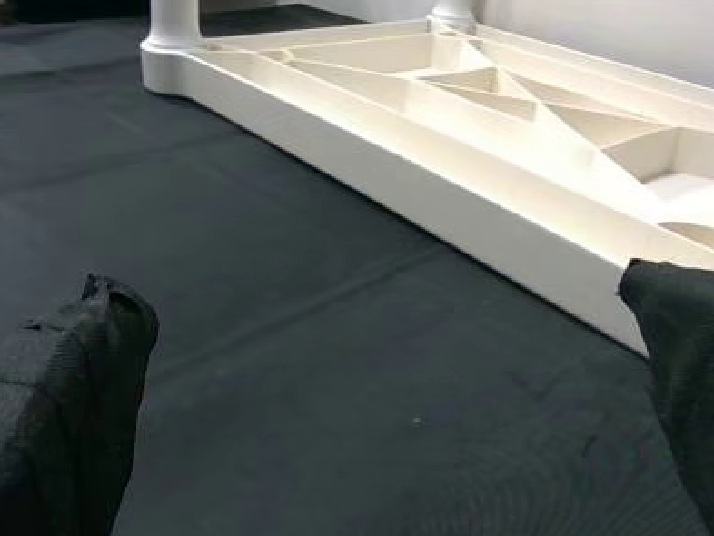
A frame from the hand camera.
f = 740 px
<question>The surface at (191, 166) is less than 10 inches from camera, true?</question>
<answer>nope</answer>
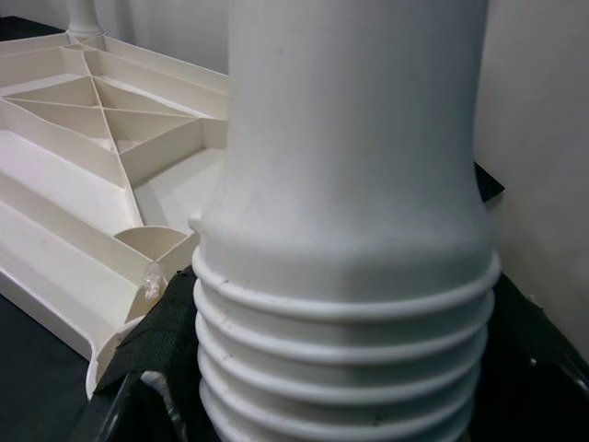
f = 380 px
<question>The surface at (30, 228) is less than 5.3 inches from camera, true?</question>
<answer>nope</answer>
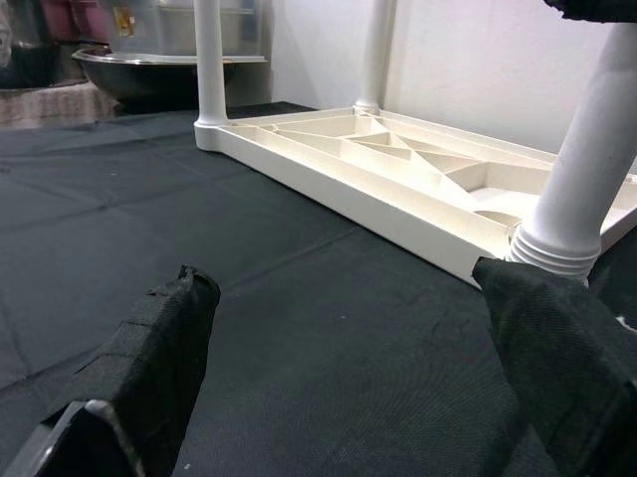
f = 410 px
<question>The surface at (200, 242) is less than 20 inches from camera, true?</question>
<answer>yep</answer>
